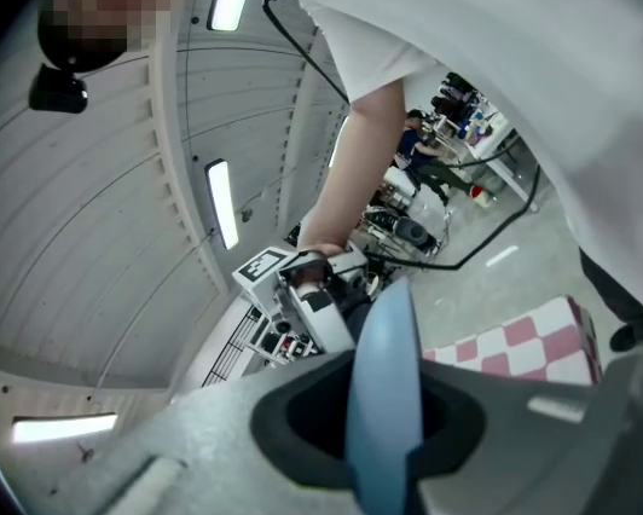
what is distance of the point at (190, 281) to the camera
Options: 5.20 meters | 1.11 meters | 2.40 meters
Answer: 2.40 meters
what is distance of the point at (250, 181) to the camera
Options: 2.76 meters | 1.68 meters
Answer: 2.76 meters
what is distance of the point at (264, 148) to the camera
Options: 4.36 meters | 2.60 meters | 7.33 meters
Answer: 2.60 meters
